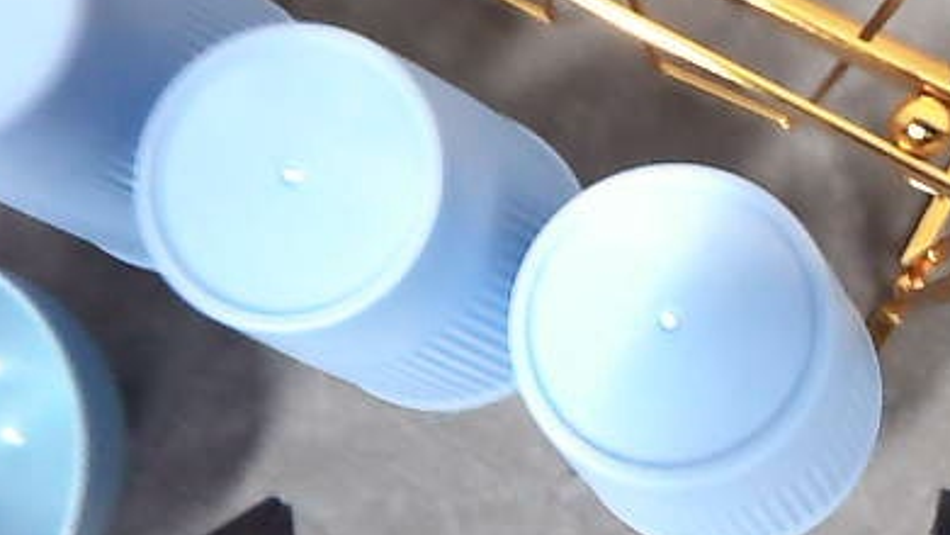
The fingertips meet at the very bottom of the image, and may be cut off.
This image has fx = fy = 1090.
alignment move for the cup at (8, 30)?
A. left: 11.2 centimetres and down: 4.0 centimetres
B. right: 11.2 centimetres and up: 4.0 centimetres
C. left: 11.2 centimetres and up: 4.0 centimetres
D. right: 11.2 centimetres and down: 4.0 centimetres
C
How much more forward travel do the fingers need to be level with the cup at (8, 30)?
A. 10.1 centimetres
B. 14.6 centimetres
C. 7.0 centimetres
A
